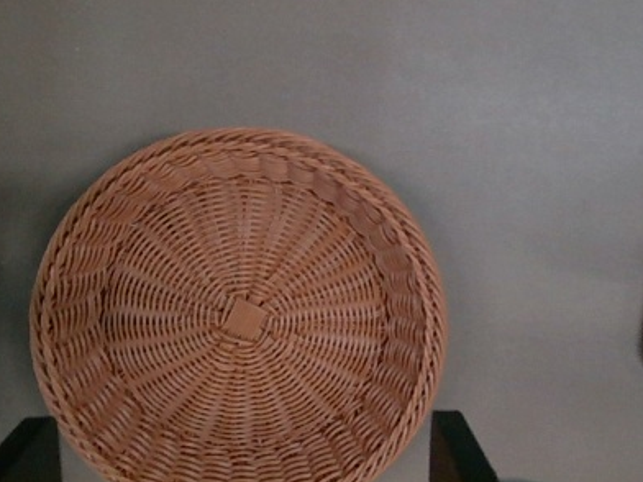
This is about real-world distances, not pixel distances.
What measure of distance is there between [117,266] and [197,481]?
0.174 m

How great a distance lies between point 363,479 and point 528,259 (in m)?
0.214

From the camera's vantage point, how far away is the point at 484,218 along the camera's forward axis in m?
0.505

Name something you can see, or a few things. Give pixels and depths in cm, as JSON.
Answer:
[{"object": "basket", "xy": [238, 323], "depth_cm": 49.9}]

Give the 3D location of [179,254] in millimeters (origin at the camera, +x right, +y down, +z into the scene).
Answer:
(-107, 10, 486)

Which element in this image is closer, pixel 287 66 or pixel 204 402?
pixel 287 66

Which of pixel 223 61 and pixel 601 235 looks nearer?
pixel 223 61

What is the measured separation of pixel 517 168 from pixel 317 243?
0.556 feet

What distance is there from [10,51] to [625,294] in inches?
20.43

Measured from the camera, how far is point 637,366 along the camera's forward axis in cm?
53.2

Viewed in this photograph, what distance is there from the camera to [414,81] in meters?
0.483

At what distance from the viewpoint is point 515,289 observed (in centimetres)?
51.6

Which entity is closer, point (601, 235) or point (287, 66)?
point (287, 66)

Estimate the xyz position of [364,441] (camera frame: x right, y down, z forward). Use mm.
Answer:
(33, 152, 491)

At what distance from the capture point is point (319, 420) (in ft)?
1.688

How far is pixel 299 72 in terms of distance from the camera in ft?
1.569

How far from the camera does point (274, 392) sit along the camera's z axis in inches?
20.18

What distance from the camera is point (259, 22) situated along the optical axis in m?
0.471
